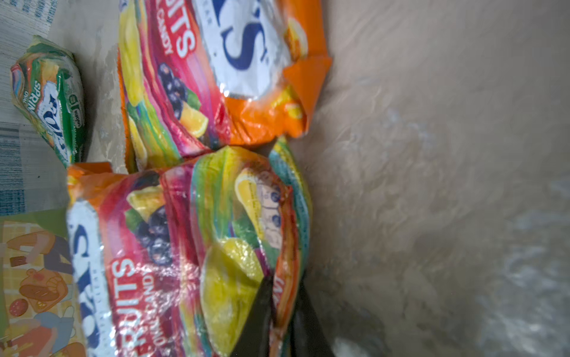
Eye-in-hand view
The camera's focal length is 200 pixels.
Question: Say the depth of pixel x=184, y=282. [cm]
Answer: about 8.8 centimetres

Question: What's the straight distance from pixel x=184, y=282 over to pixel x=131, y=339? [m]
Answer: about 0.041 metres

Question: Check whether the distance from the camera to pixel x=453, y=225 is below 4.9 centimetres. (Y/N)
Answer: N

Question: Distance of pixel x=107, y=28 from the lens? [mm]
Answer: about 210 millimetres

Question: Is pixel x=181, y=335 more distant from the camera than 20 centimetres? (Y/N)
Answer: N

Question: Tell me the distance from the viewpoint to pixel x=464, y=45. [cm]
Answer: about 6.5 centimetres

